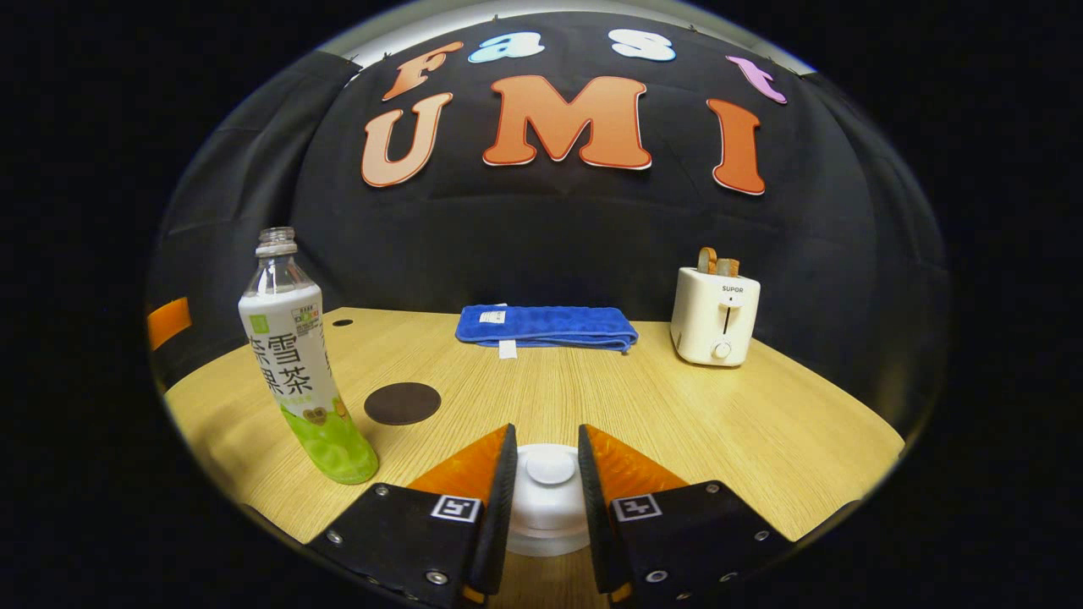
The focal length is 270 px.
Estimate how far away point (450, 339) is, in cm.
53.7
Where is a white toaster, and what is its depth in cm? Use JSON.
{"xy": [714, 316], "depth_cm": 38.3}
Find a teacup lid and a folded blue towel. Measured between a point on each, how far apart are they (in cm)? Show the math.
Teacup lid: pixel (550, 467), depth ≈ 12.6 cm
Folded blue towel: pixel (546, 326), depth ≈ 56.9 cm
Gap across the image ≈ 6.1 cm
Depth gap = 56.9 − 12.6 = 44.3 cm
Straight-line distance = √(gap across the image² + depth gap²) = √(6.1² + 44.3²) = 44.7 cm
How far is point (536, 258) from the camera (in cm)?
64.1
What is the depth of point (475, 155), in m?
0.556
